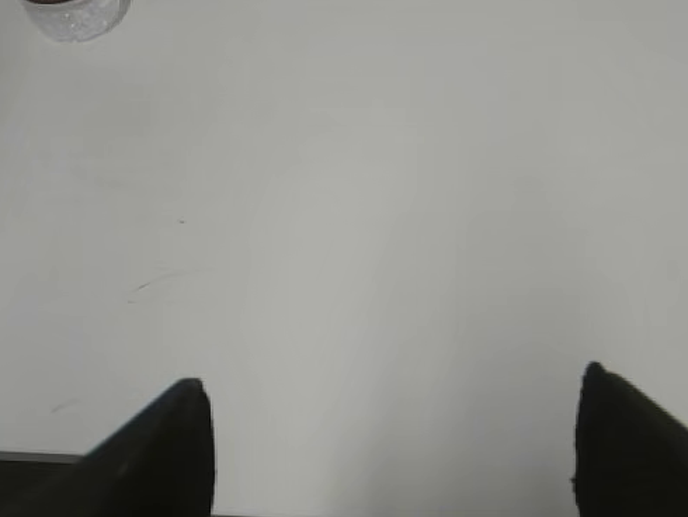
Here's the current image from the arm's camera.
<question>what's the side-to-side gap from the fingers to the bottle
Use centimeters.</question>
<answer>Estimate: 20.1 centimetres to the left.</answer>
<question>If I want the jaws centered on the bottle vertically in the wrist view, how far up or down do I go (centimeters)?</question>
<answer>Just 5.0 centimetres up.</answer>
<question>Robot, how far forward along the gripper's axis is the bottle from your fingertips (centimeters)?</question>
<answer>The bottle is 38.8 centimetres ahead.</answer>
